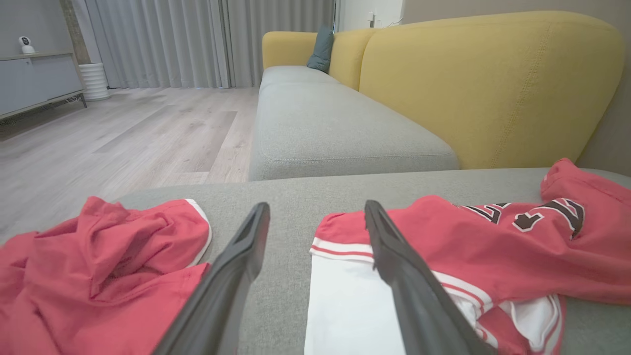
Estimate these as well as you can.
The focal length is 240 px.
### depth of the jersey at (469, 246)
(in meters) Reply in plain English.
The jersey at (469, 246) lies at roughly 0.208m from the camera.

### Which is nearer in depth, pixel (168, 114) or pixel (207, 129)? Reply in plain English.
In the depth comparison of pixel (168, 114) and pixel (207, 129), the closer one is pixel (207, 129).

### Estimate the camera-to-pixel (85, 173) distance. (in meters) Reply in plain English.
The distance from the camera to pixel (85, 173) is 1.149m.

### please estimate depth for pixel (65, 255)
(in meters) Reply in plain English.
From the viewpoint of this photo, pixel (65, 255) is 0.178m away.

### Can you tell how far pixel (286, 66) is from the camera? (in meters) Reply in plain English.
From where the picture was taken, pixel (286, 66) is about 2.344m away.

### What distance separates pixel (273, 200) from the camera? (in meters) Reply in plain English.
The z-distance from the camera to pixel (273, 200) is 0.352m.

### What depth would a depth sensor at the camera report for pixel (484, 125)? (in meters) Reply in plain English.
Pixel (484, 125) sits 0.622m from the camera.

